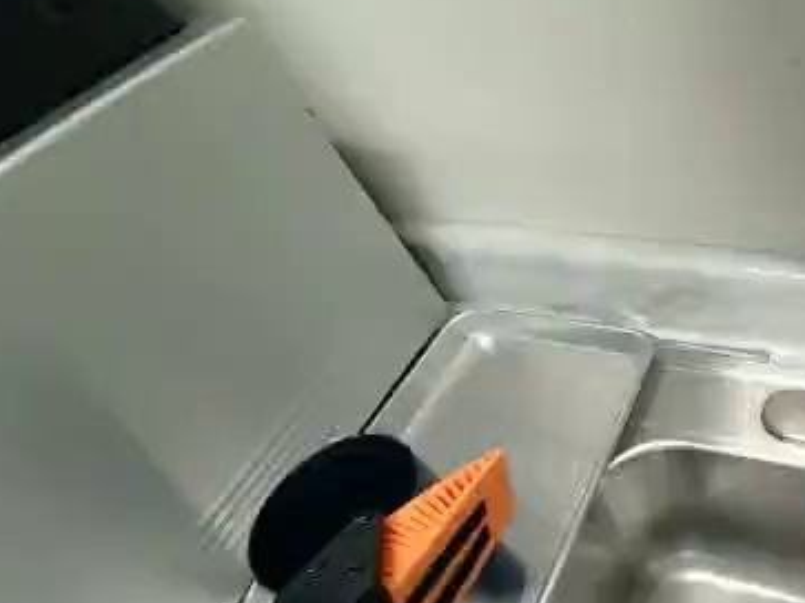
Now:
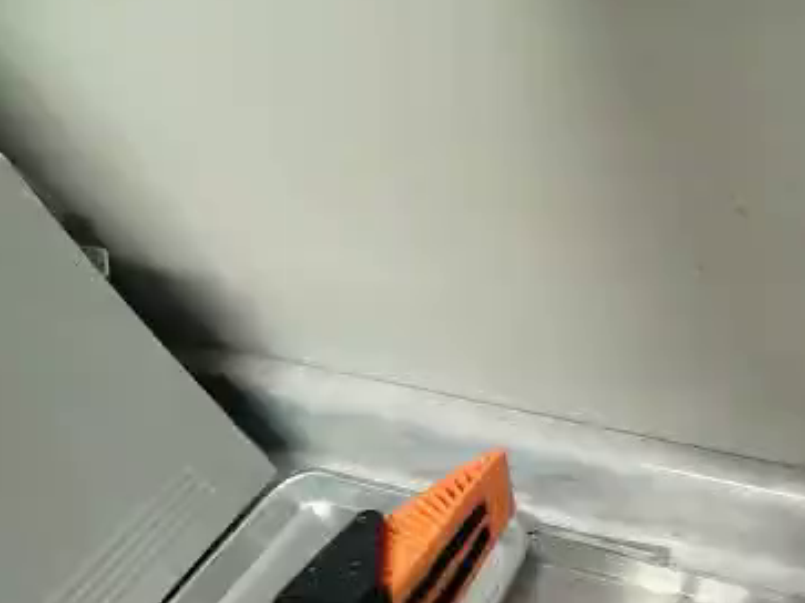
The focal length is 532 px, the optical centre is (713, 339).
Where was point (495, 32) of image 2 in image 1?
out of view
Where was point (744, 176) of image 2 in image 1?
out of view
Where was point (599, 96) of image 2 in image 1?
out of view
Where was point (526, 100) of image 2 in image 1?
out of view
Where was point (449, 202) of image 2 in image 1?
[583, 32]
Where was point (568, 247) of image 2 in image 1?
[682, 60]
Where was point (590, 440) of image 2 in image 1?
[699, 255]
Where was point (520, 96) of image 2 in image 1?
out of view
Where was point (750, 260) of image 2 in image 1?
out of view
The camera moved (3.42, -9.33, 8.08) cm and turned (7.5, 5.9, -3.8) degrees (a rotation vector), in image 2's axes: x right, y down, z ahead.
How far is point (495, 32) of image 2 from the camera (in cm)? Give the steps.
Match in image 1: out of view, so can't triangulate
Depth by eye ≈ 23.3 cm
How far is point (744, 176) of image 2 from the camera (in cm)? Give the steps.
Match in image 1: out of view, so can't triangulate
Depth by eye ≈ 25.3 cm
